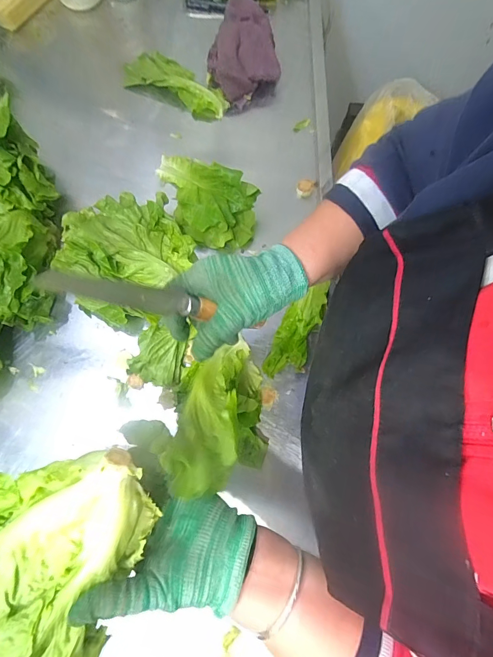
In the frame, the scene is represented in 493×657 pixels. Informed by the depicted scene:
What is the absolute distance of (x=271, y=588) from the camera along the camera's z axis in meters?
0.263

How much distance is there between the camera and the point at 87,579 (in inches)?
9.00

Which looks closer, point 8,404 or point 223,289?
point 223,289

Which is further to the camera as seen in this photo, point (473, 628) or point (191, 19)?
point (191, 19)

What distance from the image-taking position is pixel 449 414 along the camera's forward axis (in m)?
0.198

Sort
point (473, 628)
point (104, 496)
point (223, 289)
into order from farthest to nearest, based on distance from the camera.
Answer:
point (223, 289), point (104, 496), point (473, 628)

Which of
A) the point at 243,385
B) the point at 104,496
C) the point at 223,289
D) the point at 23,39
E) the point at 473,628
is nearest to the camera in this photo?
the point at 473,628

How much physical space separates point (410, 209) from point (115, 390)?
0.376m

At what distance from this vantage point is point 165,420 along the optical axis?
1.464 ft

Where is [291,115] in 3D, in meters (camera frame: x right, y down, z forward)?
(0.074, -0.352, 0.604)

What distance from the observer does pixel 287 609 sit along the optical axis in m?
0.258

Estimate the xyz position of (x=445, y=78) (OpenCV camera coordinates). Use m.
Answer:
(0.552, -0.693, 1.011)

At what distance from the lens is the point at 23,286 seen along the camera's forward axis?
410 mm

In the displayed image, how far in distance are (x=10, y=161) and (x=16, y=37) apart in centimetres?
37.9

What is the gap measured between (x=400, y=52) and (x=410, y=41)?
0.176ft

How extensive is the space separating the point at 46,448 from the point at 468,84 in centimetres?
130.7

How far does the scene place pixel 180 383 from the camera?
44.5cm

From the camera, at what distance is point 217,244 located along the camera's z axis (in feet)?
1.617

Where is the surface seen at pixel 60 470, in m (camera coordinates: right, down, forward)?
(-0.129, 0.098, 0.252)

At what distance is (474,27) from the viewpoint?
84.8cm

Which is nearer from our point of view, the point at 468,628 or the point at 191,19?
the point at 468,628

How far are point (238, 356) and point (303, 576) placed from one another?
0.243 m

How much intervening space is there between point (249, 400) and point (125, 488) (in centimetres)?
18.9
